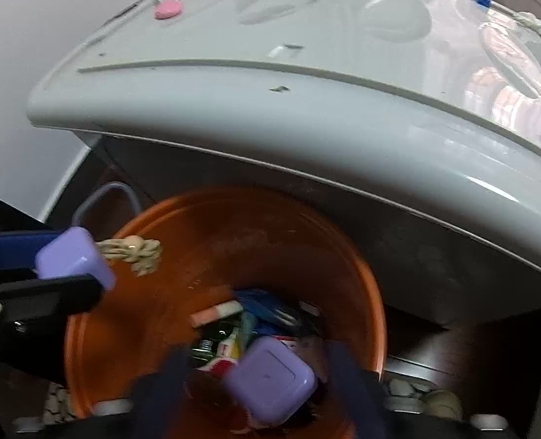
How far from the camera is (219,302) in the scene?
0.39m

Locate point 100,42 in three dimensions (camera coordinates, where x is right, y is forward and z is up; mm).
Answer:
(-215, 304, 248)

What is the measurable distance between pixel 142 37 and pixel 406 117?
285mm

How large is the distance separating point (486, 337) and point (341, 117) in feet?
1.47

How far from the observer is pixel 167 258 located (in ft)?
0.93

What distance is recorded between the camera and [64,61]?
29.5 centimetres

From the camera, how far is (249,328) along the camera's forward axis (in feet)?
1.18

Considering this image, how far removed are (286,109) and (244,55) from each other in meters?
0.08

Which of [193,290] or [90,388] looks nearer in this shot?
[90,388]

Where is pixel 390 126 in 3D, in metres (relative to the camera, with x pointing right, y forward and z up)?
(0.060, 0.142, 0.049)

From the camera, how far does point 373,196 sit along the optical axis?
0.455ft

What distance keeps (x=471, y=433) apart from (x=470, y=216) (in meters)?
0.10

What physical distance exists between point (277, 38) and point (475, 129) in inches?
6.21

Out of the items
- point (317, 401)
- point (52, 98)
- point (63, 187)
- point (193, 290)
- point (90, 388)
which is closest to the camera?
point (90, 388)

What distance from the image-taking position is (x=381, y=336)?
16.4 cm

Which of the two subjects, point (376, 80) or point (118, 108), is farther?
point (118, 108)

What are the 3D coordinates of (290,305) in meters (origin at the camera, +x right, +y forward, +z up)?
(0.025, 0.368, -0.107)

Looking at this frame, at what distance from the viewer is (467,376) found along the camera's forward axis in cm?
34.7

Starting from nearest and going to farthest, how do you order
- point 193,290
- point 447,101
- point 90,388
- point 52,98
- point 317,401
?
point 447,101 < point 90,388 < point 52,98 < point 317,401 < point 193,290

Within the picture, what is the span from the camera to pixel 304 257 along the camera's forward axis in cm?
28.7

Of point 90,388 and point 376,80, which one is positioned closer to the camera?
point 376,80

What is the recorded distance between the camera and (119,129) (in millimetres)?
191

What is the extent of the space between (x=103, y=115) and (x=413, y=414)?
9.82 inches
